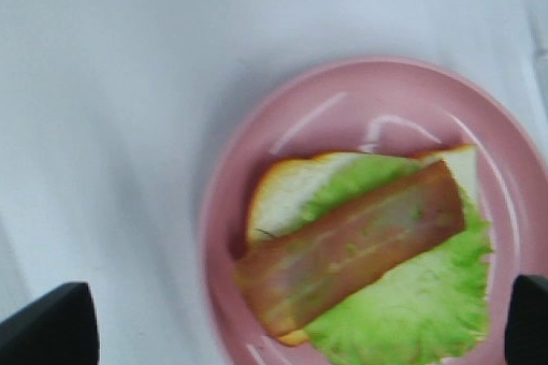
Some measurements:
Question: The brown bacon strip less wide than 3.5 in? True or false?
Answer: true

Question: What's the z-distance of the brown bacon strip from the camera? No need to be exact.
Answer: 10 in

